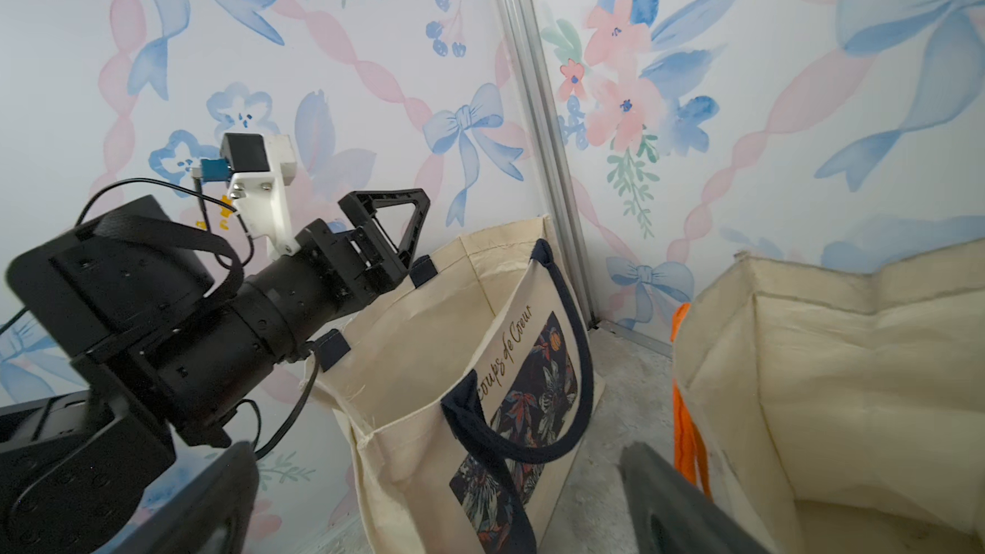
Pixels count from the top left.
Where do I need to move, side to side and up and down, to be pointing at the strap at pixel [126, 227]? Report lengths in mm.
170 mm to the left, then 11 mm up.
Relative to where the hand is now, is the canvas bag at pixel [840, 376] left or right?
Right.
Teleop check — nudging the hand 58 mm forward, would it still be short of the strap at pixel [126, 227]?
Yep.
